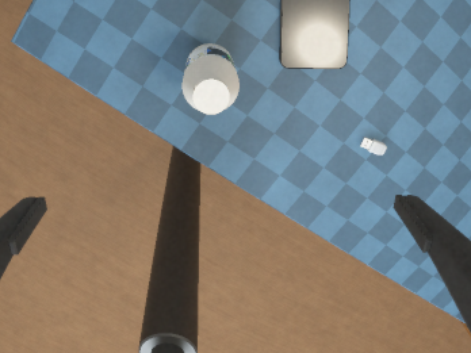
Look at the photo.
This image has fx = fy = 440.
(1) Report the distance the USB stick at [374, 145] lies ahead of the fingertips along the gripper's heading. (Unit: inches) Round it.
Solution: About 14 in.
(2) closest to fingertips? point [60, 60] / the bottle at [210, 79]
Solution: Nearer: the bottle at [210, 79]
(3) Does the USB stick at [374, 145] appear on the left or right relative to the tool tip?
Solution: Right!
